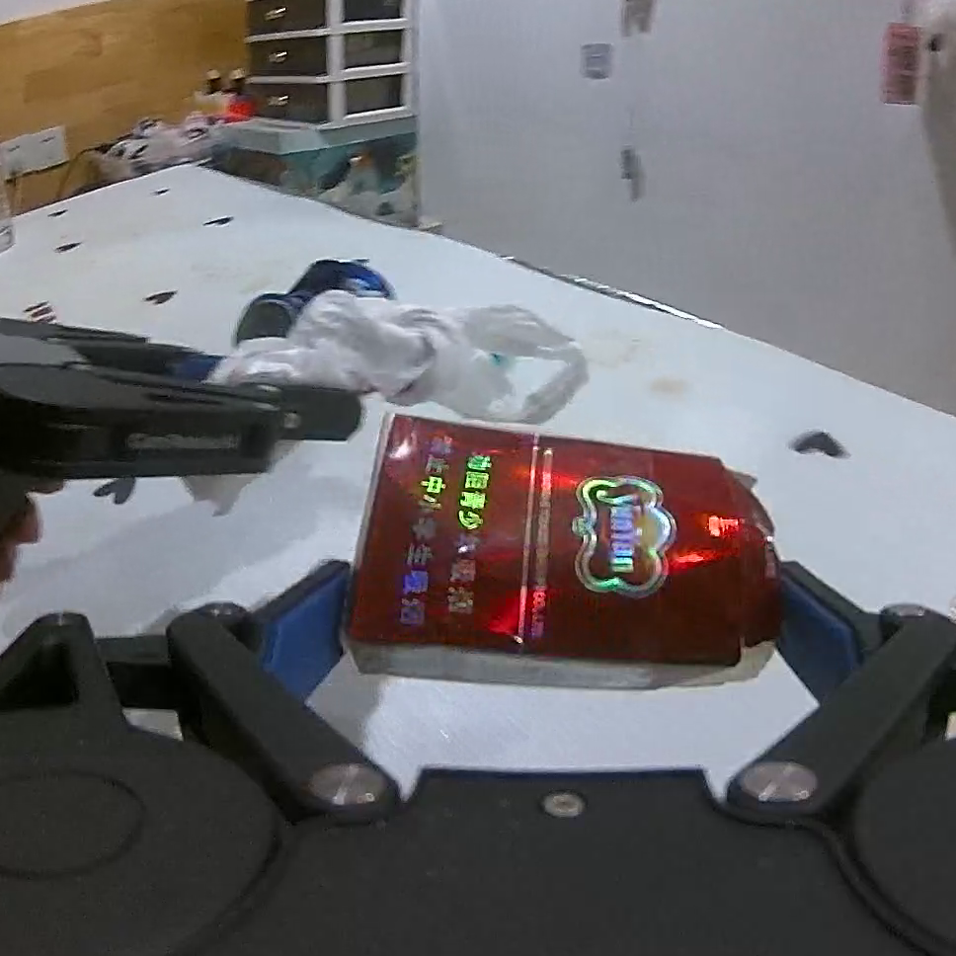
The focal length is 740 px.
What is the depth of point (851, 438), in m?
0.374
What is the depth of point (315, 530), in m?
0.307
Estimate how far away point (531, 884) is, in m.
0.045
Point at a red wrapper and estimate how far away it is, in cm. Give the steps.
Position in the image: (506, 550)
Endpoints: (363, 540), (776, 594)
Size in pixels = √((776 - 363)² + (594 - 540)²) = 417 px
Real size ≈ 7.1 cm
Distance = focal length × real size / size in pixels = 740 × 7.1 / 417 = 12.6 cm
